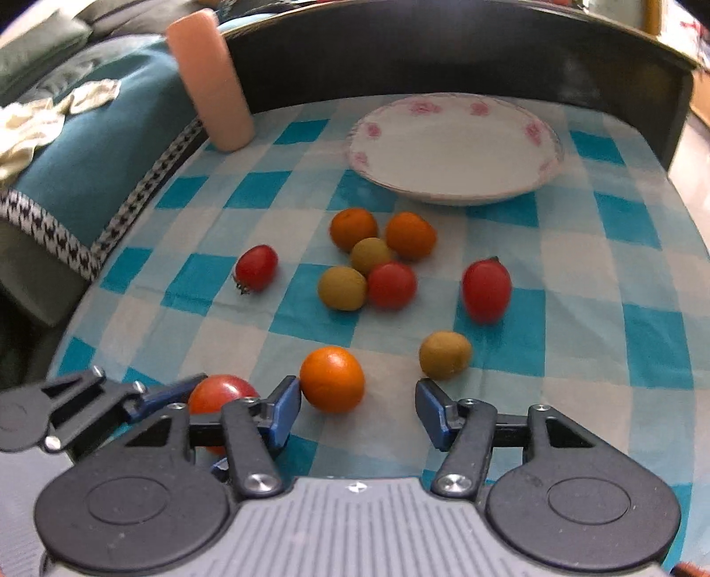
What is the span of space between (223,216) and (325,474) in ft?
0.801

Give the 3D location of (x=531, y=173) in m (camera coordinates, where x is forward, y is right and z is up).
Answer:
(0.220, 0.140, 0.108)

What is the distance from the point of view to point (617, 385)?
139 mm

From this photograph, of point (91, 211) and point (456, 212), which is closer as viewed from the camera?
point (456, 212)

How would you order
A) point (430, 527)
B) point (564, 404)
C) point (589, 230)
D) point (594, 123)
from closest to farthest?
point (430, 527) → point (564, 404) → point (589, 230) → point (594, 123)

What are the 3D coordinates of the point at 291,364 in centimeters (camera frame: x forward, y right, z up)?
(19.2, -3.8, -3.2)

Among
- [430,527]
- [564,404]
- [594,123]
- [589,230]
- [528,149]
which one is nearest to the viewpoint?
[430,527]

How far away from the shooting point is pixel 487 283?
166 mm

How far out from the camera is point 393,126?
28.6 cm

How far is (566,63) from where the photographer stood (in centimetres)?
23.4

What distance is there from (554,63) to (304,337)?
1.280ft

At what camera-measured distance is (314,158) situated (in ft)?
1.022

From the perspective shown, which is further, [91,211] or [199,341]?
[91,211]

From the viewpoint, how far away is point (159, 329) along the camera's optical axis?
0.228m

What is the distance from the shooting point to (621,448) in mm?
120

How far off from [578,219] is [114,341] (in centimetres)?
39.0

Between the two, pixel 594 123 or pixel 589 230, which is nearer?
pixel 589 230

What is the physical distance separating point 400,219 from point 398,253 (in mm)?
21

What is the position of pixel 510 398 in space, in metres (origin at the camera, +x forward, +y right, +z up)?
(0.154, 0.080, -0.046)

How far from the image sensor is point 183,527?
40 mm

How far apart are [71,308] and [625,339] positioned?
0.491 meters

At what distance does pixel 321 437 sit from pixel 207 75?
37.1cm

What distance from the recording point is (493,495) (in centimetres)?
5.0
